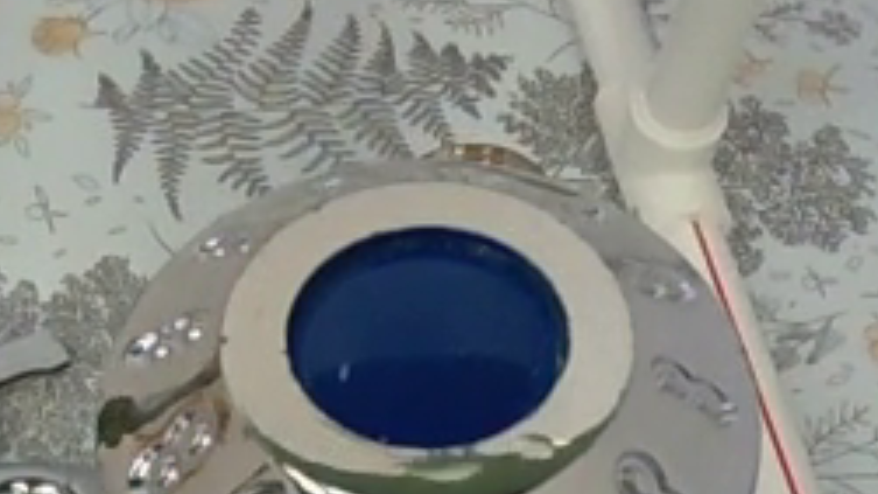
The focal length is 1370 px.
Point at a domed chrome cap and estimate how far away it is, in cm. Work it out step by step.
Position in the image: (428, 422)
Edges: (99, 443), (757, 443)
Apparent size = 757 − 99 = 658 px
Actual size ≈ 3.8 cm
Depth = focal length × actual size / apparent size = 1370 × 3.8 / 658 = 7.9 cm
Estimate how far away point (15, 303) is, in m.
0.467
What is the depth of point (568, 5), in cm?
54.3
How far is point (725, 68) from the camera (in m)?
0.427
